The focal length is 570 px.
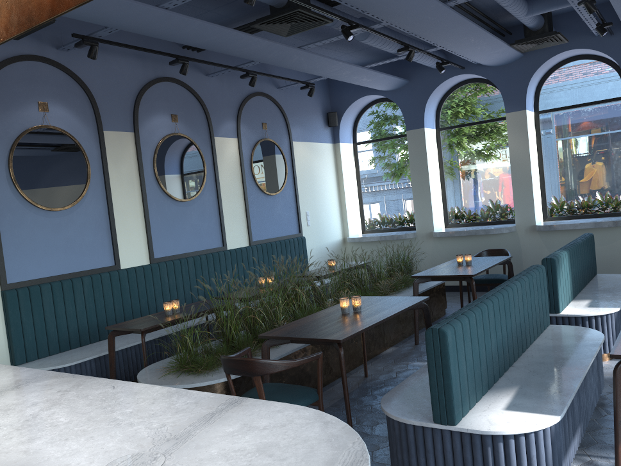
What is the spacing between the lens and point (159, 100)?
22.6ft

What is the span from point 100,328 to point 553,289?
14.7ft

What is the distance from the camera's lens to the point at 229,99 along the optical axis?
7.95m

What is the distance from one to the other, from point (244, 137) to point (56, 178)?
3.02 m

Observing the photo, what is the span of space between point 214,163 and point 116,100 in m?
1.59

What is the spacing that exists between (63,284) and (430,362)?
4138mm

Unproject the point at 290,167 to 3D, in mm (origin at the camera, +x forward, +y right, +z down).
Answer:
(9029, -315, -1037)

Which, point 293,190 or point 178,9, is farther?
point 293,190

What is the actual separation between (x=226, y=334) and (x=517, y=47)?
559 cm

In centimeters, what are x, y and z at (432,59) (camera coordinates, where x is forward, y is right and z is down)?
(844, 182, -258)

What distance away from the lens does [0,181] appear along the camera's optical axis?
5.29m

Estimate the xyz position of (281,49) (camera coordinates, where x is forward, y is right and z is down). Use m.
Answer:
(6.48, -0.33, -2.09)

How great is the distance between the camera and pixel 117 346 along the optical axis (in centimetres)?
561

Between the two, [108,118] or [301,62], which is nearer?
[108,118]

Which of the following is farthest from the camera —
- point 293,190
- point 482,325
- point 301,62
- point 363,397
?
point 293,190

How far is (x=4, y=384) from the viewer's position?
2066 millimetres

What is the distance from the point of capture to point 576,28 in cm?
780

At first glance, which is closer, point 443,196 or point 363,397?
point 363,397

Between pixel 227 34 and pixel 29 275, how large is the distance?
305 centimetres

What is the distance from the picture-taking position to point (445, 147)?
31.2 feet

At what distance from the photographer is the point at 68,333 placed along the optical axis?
5.67 meters

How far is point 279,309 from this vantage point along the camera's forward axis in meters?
5.06

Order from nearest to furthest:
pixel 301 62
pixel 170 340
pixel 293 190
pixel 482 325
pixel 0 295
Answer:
pixel 482 325 < pixel 0 295 < pixel 170 340 < pixel 301 62 < pixel 293 190
